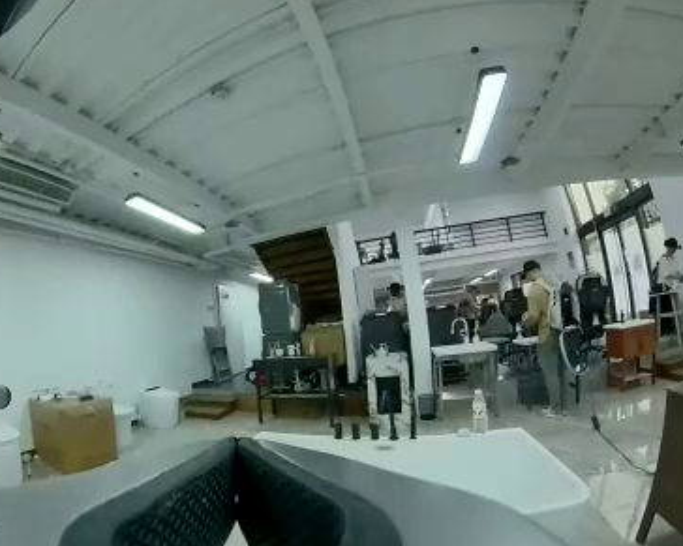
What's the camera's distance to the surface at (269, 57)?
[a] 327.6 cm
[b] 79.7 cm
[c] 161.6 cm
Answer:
c
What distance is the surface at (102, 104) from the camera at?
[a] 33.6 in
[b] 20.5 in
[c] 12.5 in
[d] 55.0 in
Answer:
d
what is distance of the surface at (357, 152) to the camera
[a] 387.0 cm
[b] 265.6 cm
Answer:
b
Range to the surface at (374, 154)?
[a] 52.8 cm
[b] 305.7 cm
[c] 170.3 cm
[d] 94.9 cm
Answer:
b
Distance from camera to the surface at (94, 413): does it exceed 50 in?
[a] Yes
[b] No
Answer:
a
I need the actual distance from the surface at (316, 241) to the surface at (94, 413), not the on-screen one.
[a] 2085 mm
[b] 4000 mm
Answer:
b
